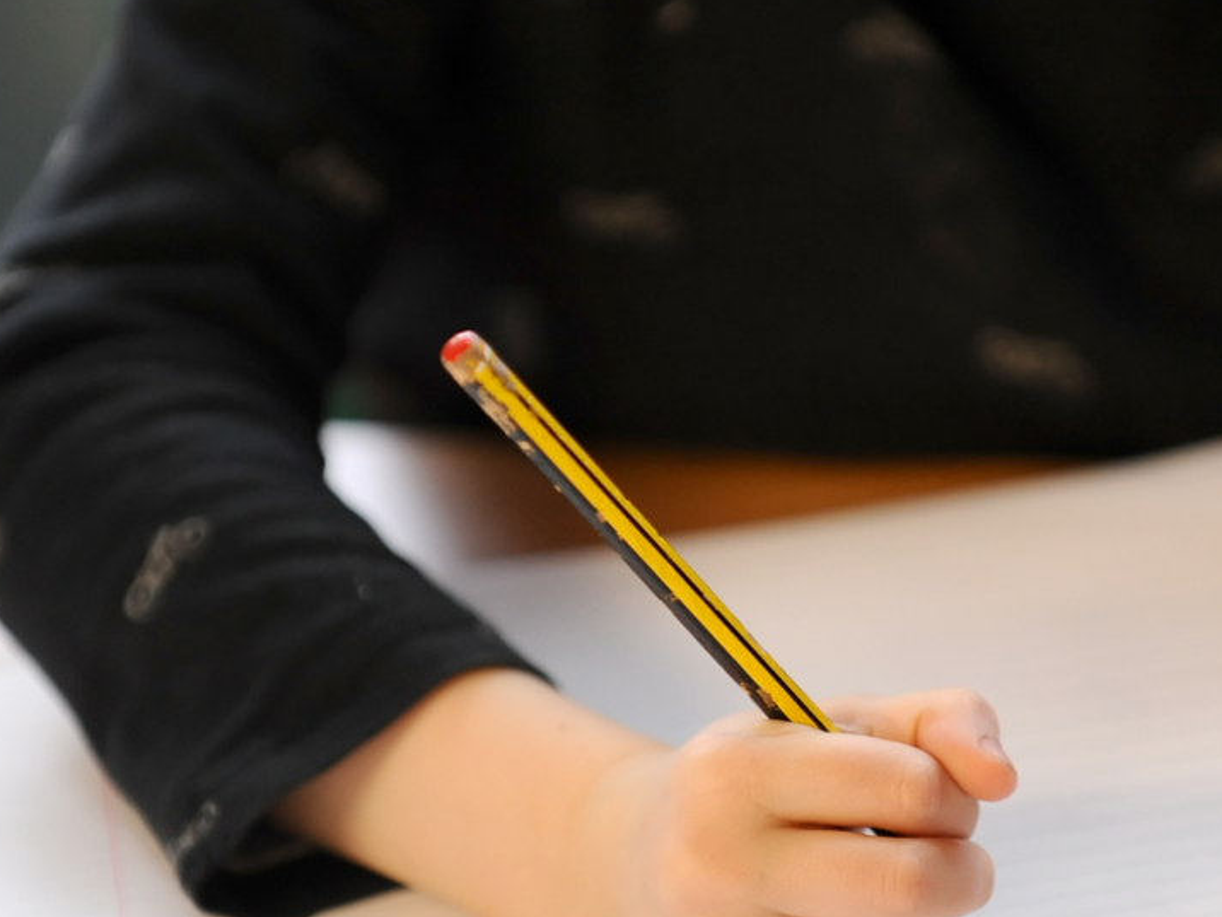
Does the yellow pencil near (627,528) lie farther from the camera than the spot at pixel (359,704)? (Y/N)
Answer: N.
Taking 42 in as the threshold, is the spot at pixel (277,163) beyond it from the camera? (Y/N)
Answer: N.
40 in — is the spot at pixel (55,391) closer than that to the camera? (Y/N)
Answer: Y.
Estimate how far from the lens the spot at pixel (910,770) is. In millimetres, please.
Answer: 451 mm, roughly.
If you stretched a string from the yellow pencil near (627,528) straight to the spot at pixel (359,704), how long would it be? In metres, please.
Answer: Straight line: 0.123 m.
